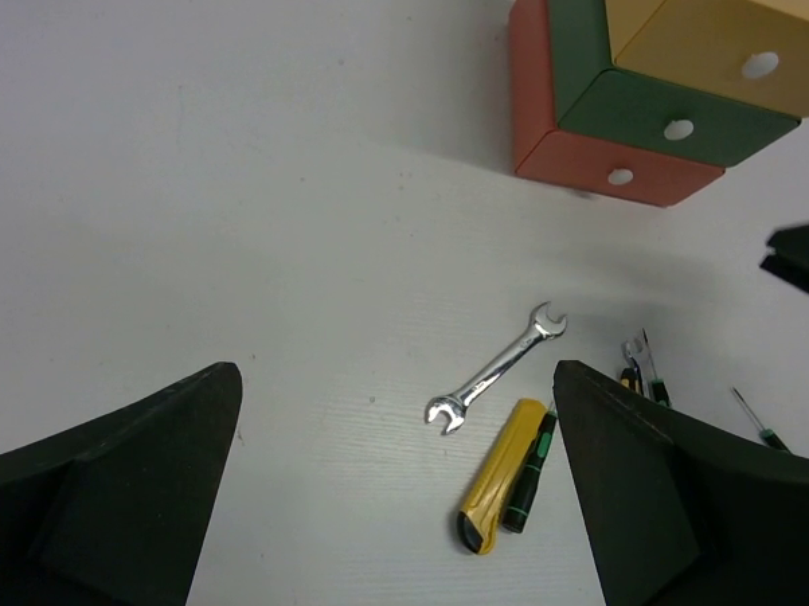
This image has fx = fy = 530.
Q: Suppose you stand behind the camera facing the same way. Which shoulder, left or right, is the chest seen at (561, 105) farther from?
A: Left.
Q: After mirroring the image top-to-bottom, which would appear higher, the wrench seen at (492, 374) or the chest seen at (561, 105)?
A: The wrench.
